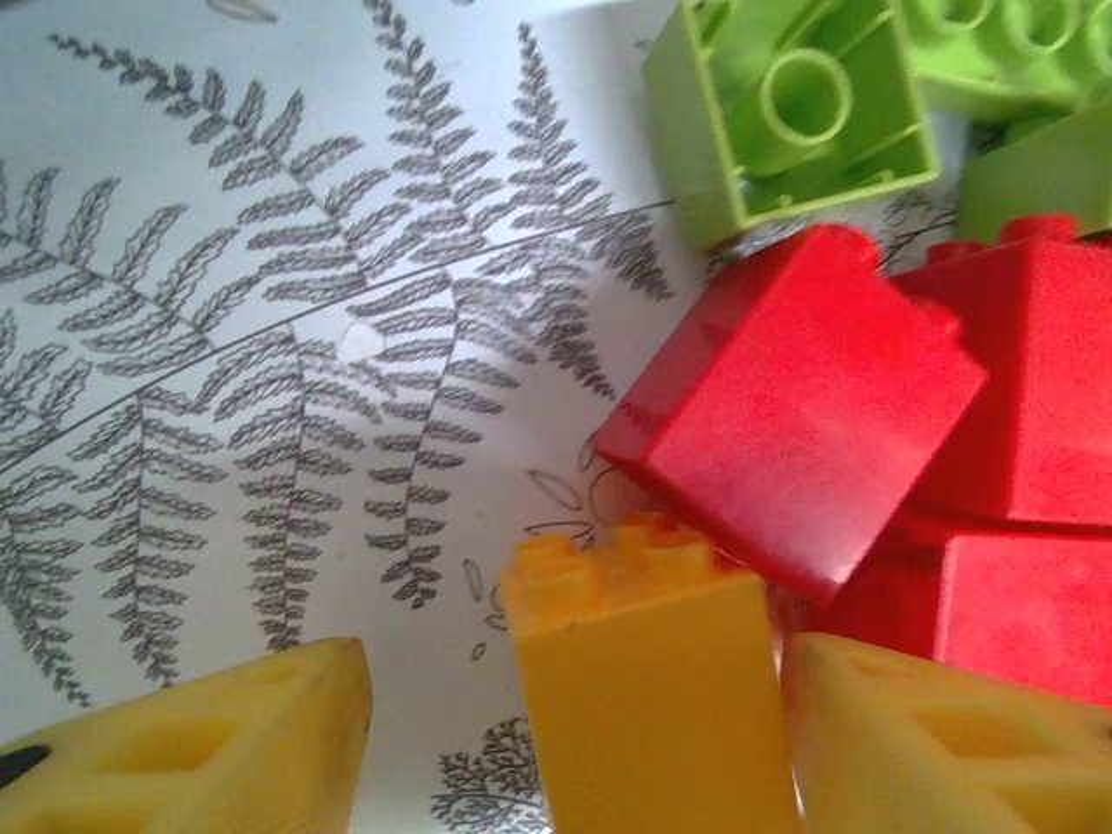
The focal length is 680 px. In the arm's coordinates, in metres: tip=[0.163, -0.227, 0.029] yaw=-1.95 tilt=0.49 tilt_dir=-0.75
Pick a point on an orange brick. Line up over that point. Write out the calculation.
Orange brick: pixel (647, 730)
Going straight down, the gripper lands at: (574, 665)
Error right in the picture ≈ 0.006 m
Error up in the picture ≈ -0.003 m
Picture right, in the arm's axes = (cos(yaw), sin(yaw)) = (cos(-1.95), sin(-1.95)) = (-0.370, -0.929)
Picture up, in the arm's axes = (-sin(yaw), cos(yaw)) = (0.929, -0.370)
Move = error right * picture right + error up * picture up = 0.006 * (-0.370, -0.929) + (-0.003) * (0.929, -0.370) = (-0.005, -0.004) m
Goal = tip + move = (0.163, -0.227) + (-0.005, -0.004) = (0.158, -0.231) m
Distance to move = sqrt((-0.005)^2 + (-0.004)^2) = 0.006 m
Already lined up (within 0.02 m)? 0.006 < 0.02, so yes
